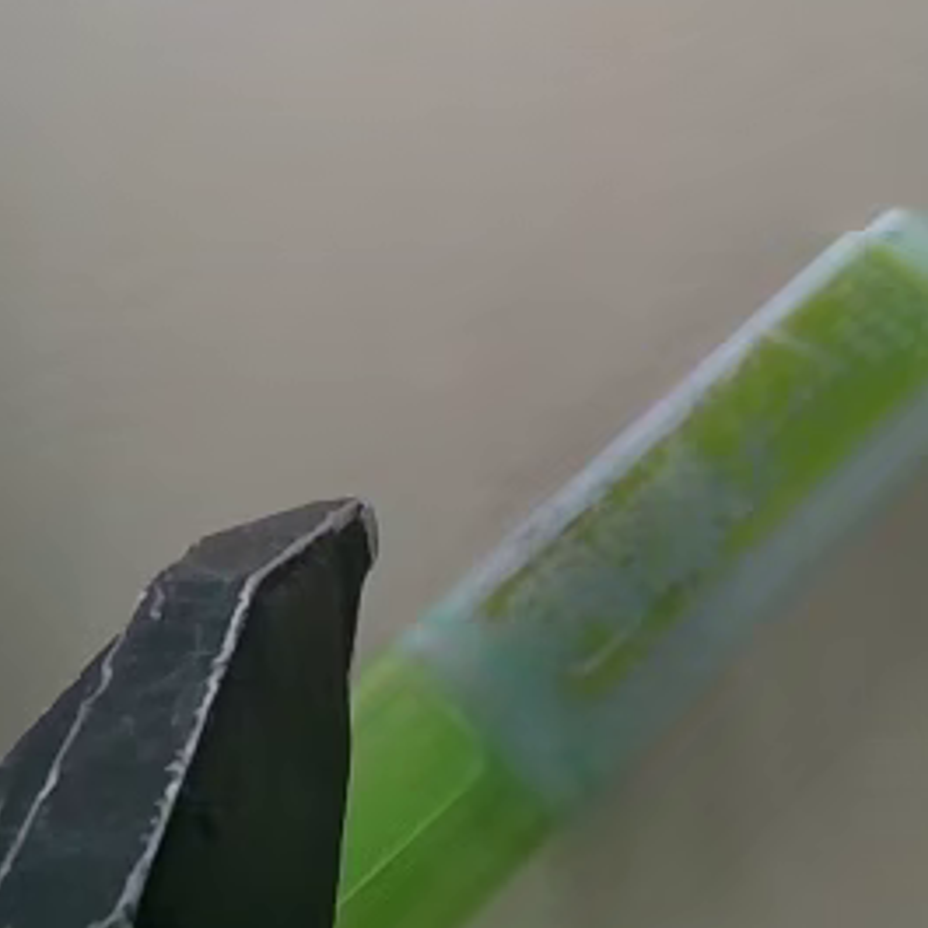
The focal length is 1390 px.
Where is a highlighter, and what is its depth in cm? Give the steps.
Pixel: (660, 593)
Edge pixels: (518, 529), (689, 700)
Size in the image = √((689 - 518)² + (700 - 529)²) = 242 px
True size ≈ 2.4 cm
Depth = focal length · true size / size in the image = 1390 · 2.4 / 242 = 13.8 cm
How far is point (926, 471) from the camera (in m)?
0.150
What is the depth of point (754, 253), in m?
0.158
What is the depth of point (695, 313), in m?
0.156
